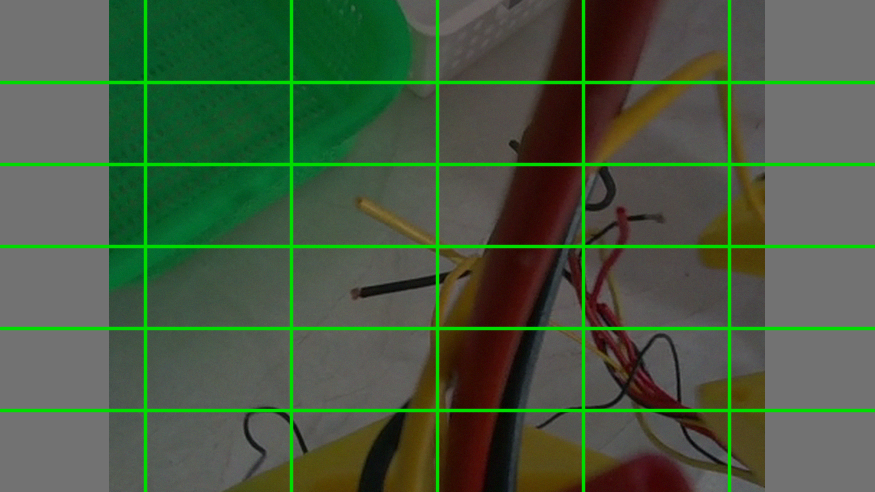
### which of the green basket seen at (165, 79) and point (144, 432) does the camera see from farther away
The green basket seen at (165, 79)

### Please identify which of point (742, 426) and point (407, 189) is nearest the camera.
Point (742, 426)

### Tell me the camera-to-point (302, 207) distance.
Around 376 mm

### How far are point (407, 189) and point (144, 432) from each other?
Around 214 mm

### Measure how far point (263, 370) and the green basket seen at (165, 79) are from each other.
Around 219 mm

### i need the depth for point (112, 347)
Around 337 mm

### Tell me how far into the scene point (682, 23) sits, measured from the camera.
Around 454 mm

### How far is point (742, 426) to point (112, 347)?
Around 331 mm

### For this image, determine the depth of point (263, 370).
Around 338 mm

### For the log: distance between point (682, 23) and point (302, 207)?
Around 341 mm

